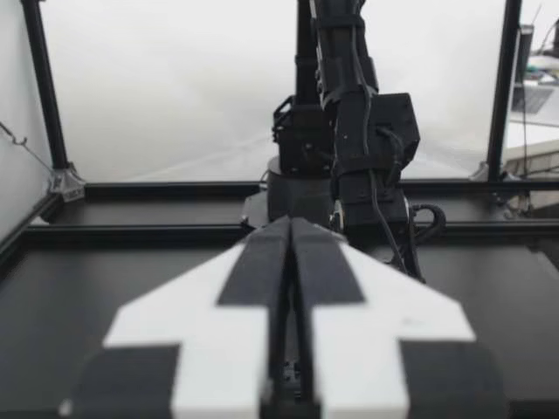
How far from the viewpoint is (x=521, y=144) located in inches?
41.38

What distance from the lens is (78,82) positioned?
913mm

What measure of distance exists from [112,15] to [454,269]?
645 mm

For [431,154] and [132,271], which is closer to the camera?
[132,271]

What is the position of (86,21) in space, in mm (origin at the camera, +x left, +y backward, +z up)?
(332, -875, 292)

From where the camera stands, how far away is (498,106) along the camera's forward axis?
2.920 feet

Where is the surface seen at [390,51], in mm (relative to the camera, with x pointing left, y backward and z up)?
(-151, -895, 251)

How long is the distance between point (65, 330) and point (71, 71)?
0.481 m

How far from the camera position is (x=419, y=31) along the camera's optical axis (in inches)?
34.47

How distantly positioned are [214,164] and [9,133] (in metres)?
0.342

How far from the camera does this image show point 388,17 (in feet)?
2.864

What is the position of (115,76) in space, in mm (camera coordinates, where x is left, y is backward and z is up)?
(299, -919, 216)

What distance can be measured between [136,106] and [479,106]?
573mm

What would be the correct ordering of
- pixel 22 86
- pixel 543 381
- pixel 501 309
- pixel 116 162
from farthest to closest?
pixel 116 162
pixel 22 86
pixel 501 309
pixel 543 381

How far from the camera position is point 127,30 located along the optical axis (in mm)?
891

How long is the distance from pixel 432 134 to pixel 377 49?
0.173 metres

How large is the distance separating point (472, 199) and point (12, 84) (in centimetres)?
71.7

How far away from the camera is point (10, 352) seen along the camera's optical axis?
1.858ft

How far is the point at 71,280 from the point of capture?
0.691 metres

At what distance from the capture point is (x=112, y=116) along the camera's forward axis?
3.105ft

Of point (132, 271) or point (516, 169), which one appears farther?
point (516, 169)

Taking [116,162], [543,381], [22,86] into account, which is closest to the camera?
[543,381]
